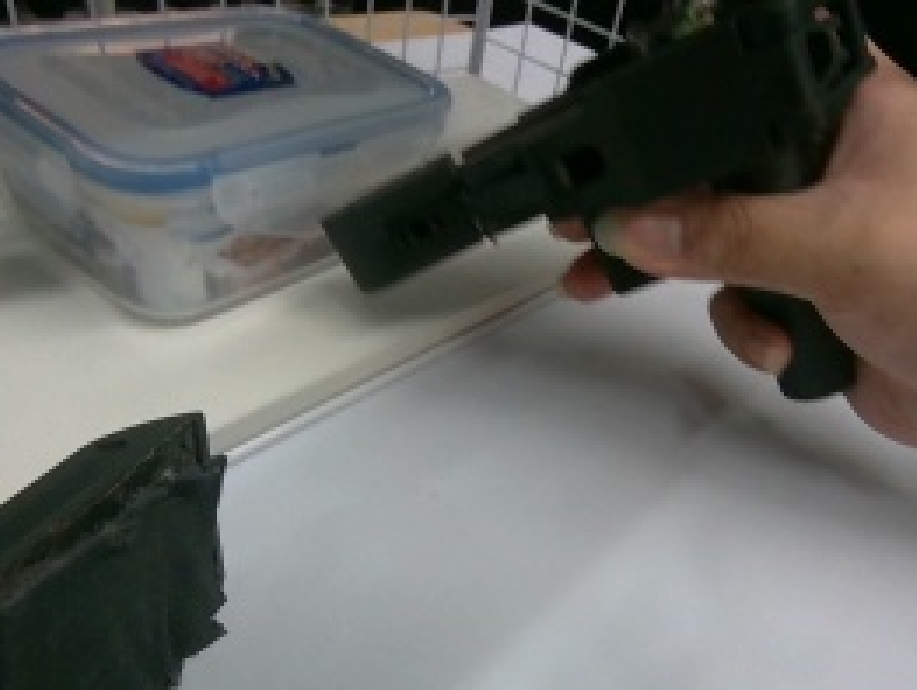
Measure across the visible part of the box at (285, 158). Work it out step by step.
Actual size ≈ 12.5 cm
Edge pixels: (5, 182), (441, 146)
Size in pixels = √((441 − 5)² + (182 − 146)²) = 437 px
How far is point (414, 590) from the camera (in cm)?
18.5
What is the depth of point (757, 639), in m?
0.20
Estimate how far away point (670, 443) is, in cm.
24.6
